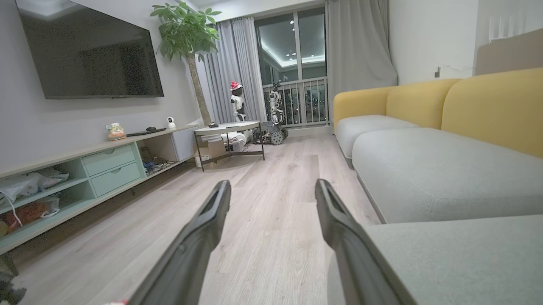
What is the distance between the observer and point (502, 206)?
0.565 metres

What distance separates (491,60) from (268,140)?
2660mm

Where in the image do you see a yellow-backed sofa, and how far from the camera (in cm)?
[445,110], 149.9 cm

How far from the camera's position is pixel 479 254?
345mm

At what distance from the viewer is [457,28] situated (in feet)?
5.721

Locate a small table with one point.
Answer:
[228,129]

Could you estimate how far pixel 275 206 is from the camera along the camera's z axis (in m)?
1.384

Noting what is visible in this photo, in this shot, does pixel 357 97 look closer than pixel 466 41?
No

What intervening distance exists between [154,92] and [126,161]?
103.9 cm

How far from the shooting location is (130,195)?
1957 millimetres

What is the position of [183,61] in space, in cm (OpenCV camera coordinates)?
(-125.7, -130.0, 301.8)

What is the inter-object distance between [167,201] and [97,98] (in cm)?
107.0

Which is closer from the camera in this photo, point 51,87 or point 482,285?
point 482,285

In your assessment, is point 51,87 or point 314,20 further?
point 314,20

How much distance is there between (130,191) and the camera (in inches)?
82.00

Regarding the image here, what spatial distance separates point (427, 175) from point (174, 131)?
2176 mm

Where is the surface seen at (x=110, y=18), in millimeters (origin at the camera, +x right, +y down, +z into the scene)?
(-1486, -1252, 1912)

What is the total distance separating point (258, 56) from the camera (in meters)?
3.754

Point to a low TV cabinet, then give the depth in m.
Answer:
(85, 169), 1.398 m

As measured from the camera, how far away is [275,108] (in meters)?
3.465
